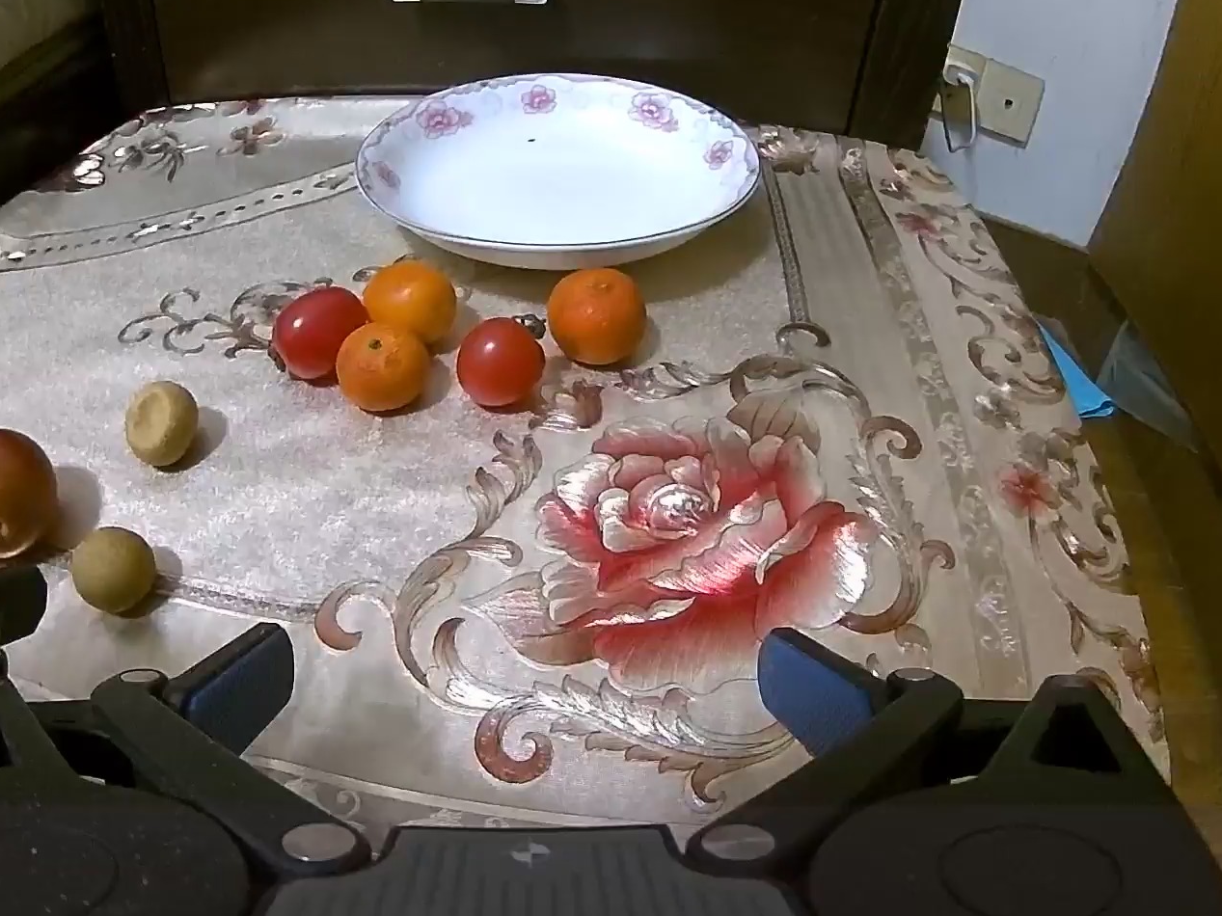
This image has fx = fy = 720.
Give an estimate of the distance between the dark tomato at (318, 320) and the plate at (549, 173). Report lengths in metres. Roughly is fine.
Roughly 0.16m
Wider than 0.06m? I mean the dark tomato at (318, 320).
No
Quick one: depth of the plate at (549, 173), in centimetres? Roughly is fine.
Roughly 34cm
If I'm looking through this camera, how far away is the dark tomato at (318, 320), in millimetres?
Roughly 236mm
